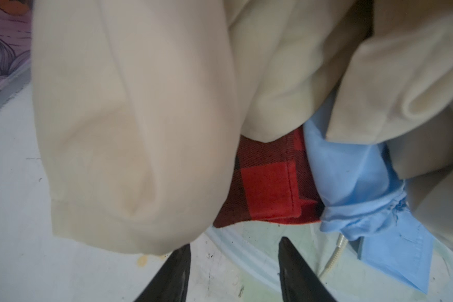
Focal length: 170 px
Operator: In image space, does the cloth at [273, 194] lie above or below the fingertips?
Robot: above
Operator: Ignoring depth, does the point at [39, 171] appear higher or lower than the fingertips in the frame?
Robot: higher
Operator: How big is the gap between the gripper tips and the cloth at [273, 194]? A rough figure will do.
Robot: 4 cm
